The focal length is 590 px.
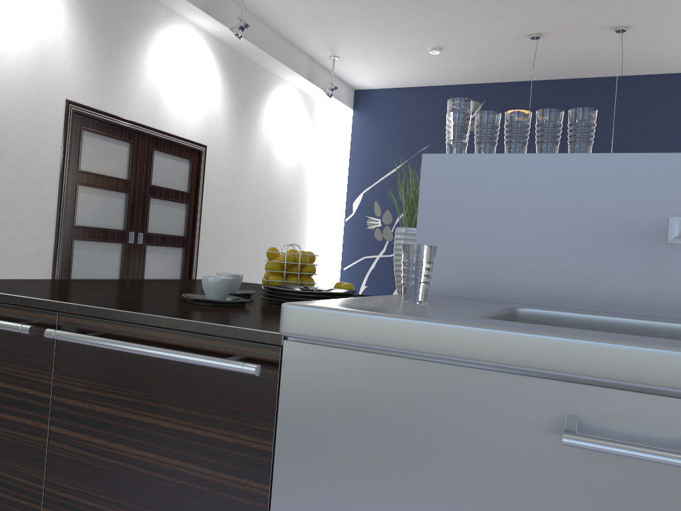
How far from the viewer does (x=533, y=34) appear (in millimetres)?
6200

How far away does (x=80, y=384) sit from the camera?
1203mm

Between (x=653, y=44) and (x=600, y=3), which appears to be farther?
(x=653, y=44)

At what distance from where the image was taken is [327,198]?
888 cm

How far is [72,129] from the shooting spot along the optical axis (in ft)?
15.3

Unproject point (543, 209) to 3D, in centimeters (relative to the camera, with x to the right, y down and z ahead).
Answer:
(52, -12, 151)

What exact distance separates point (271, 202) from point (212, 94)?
5.44 feet

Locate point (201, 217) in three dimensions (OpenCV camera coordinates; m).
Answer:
(-1.46, -0.40, 6.21)

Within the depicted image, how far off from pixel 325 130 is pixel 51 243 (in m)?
4.88

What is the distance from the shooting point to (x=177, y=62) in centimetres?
571

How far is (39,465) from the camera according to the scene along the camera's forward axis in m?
1.24

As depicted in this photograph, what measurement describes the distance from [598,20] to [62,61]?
489 centimetres

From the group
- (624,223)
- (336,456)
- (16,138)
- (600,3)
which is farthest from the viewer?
(600,3)

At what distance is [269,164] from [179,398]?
6411 mm

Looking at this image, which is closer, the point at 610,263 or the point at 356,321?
the point at 356,321

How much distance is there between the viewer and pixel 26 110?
430 centimetres

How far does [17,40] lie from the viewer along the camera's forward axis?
4.20 m

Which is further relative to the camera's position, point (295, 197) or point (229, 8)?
point (295, 197)

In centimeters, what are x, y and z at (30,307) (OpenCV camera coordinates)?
(-67, 11, 128)

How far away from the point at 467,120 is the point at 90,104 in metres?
4.07

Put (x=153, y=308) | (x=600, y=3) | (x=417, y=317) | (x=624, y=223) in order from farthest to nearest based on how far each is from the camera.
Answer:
(x=600, y=3) > (x=624, y=223) > (x=153, y=308) > (x=417, y=317)

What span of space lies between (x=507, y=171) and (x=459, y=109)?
0.74ft

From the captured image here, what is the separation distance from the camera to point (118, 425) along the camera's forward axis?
1.16 m
